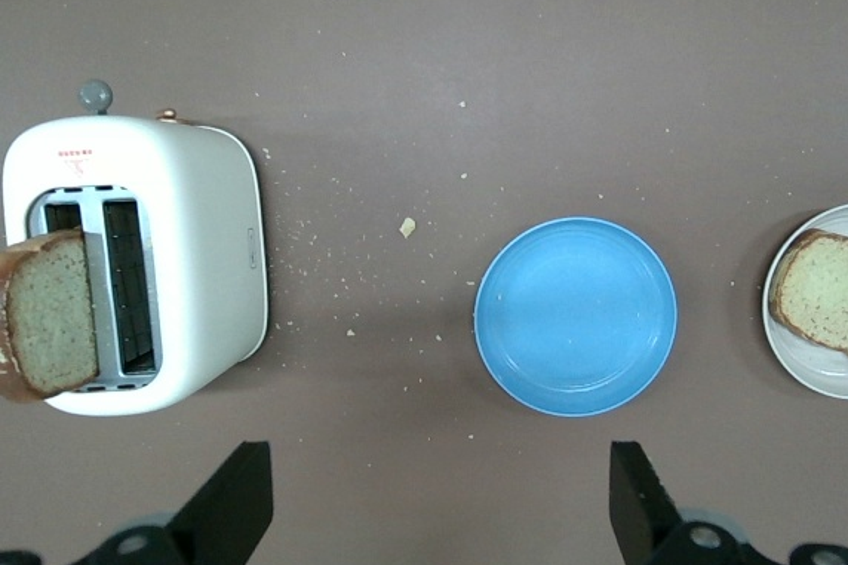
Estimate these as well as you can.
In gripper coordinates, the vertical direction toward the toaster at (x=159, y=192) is up.
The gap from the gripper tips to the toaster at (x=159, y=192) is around 33.9cm.
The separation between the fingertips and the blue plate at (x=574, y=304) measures 42.6cm.
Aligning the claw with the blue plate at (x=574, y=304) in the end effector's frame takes 10.5cm right and 4.2cm down.
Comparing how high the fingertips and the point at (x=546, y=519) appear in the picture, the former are higher.
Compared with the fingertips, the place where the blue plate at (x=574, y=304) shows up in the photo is higher.
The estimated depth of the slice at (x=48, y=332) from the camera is 37.2cm.
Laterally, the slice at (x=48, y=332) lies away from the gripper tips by 27.2cm left.
